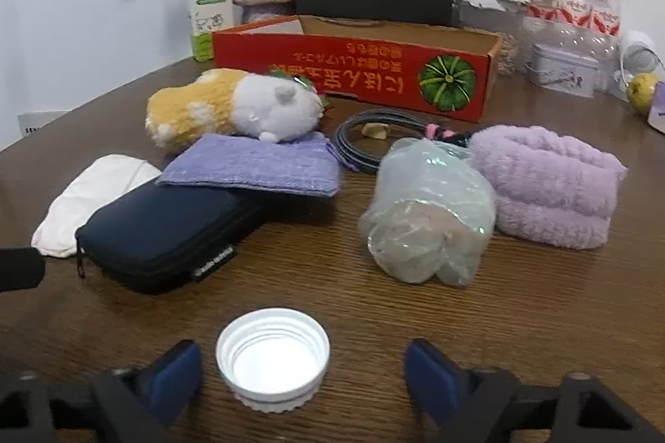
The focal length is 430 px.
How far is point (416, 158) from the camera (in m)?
0.19
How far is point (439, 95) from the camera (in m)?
0.40
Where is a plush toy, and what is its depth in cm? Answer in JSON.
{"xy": [227, 100], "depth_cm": 32.8}
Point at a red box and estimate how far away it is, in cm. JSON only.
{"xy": [425, 68], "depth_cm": 39.4}
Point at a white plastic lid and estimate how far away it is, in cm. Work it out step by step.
Position in the image: (273, 355)
Edge pixels: (217, 360), (328, 360)
Size in pixels = 328 − 217 = 111 px
Actual size ≈ 4.0 cm
Distance from the camera = focal length × actual size ÷ size in pixels = 430 × 4.0 ÷ 111 = 15.5 cm
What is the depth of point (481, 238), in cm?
17.3
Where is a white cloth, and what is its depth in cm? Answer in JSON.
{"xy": [111, 176], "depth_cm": 28.3}
